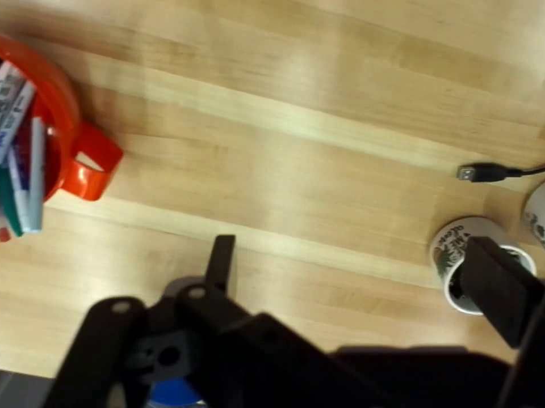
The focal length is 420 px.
Input: camera to the orange cup distance pls
Output: 295 mm
Input: How distant is the surface at (x=263, y=174) from the surface at (x=428, y=106)?
Output: 155 mm
